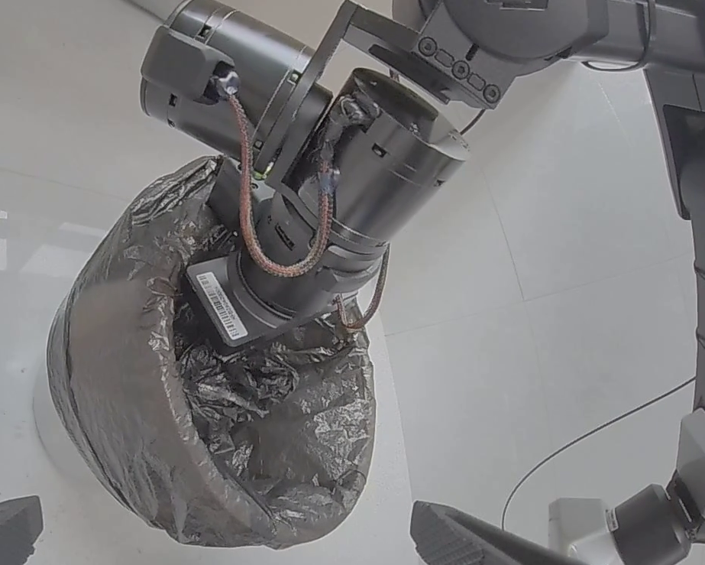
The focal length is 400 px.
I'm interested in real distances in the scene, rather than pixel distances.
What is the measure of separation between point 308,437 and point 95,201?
377 mm

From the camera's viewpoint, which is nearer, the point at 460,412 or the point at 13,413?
the point at 13,413

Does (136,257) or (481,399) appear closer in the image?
(136,257)

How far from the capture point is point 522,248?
1051 mm

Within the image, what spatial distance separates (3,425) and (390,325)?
1.025m

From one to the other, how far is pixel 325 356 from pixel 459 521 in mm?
267

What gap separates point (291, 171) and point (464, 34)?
0.103 metres

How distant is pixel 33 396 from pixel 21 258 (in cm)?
14.5

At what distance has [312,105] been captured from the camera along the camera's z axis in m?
0.178

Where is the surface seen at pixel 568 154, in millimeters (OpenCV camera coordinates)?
(577, -328, 1016)

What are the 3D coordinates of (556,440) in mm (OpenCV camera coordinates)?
(536, 379, 963)

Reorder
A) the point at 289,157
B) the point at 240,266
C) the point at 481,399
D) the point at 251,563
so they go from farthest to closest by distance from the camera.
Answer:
the point at 481,399 > the point at 251,563 > the point at 240,266 > the point at 289,157

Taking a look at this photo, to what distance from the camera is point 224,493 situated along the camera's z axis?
0.170 meters

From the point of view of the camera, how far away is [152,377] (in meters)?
0.161

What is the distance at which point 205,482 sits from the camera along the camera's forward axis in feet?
0.536

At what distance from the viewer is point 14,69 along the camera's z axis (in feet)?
1.110

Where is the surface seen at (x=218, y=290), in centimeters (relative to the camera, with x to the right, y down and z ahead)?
(-7.1, 0.4, 20.5)

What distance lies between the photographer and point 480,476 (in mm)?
1026

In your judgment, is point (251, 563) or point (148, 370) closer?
point (148, 370)

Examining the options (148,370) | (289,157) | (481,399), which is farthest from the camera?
(481,399)

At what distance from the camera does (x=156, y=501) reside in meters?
0.177

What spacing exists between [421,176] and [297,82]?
0.230ft

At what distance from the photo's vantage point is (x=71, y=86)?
0.417 meters
